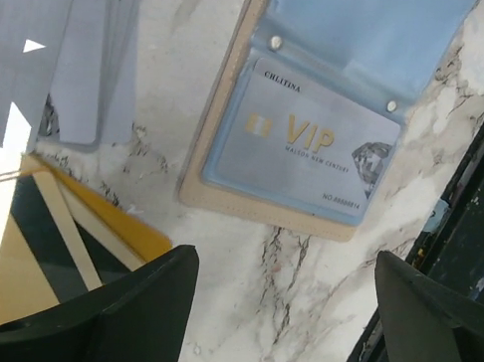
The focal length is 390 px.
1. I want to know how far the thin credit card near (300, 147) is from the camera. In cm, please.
18.5 centimetres
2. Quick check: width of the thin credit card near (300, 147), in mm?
58 millimetres
